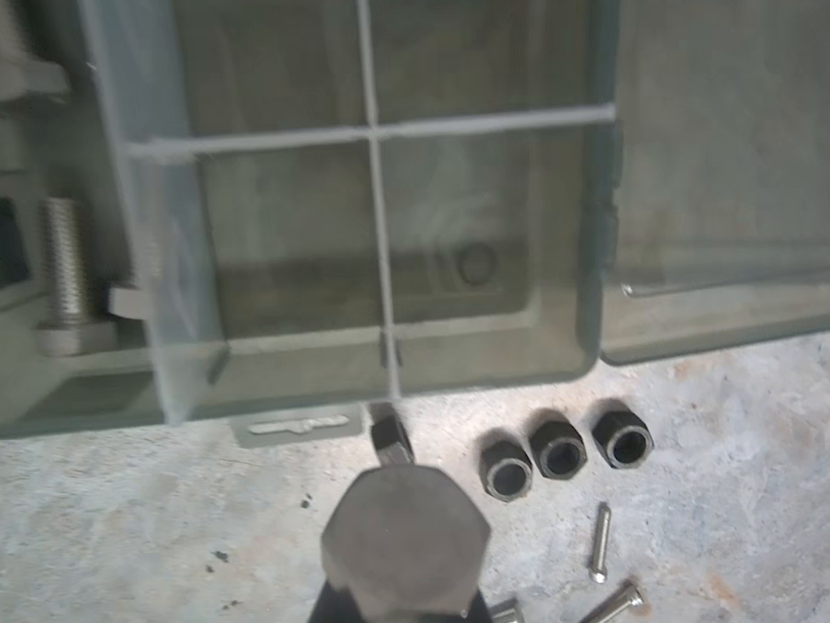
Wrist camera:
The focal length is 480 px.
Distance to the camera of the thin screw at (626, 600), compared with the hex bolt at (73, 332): farther.
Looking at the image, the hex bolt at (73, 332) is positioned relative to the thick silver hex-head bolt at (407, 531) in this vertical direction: up.
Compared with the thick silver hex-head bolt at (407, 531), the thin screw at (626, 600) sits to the right in the photo.
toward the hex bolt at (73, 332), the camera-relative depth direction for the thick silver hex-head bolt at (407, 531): farther
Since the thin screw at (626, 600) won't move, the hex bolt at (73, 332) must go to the right in the image to meet it.
